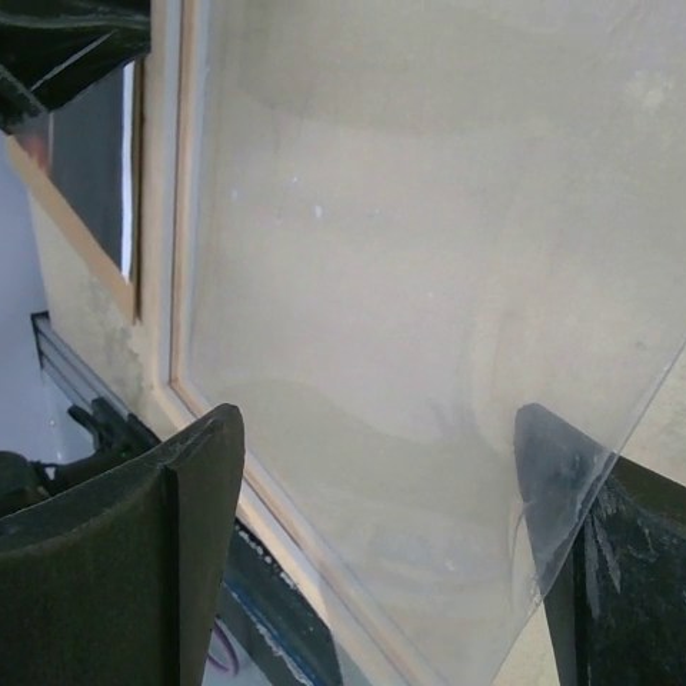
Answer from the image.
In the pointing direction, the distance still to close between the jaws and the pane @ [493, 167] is 0.090 m.
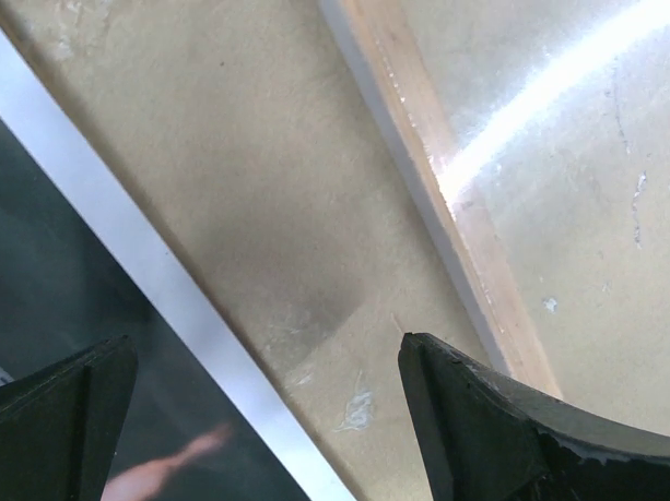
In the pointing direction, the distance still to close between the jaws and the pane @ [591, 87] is 0.067 m.
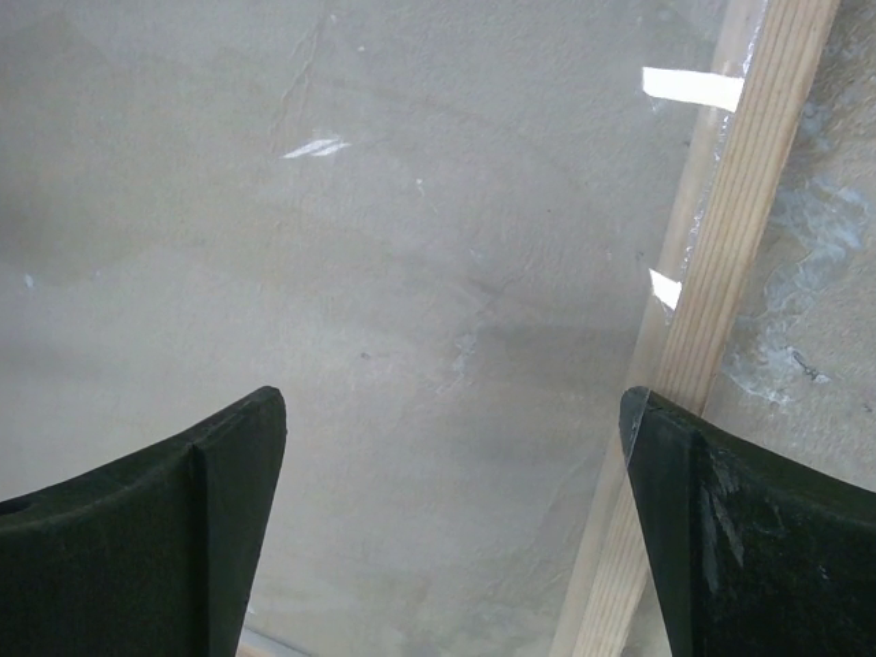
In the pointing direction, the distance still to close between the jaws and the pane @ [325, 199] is 0.070 m.
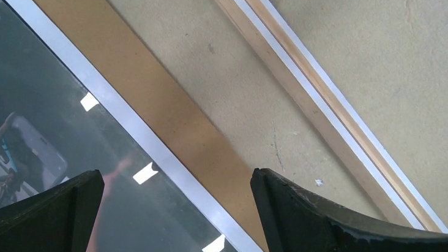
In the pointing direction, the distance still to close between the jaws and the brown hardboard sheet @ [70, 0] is 0.133 m.
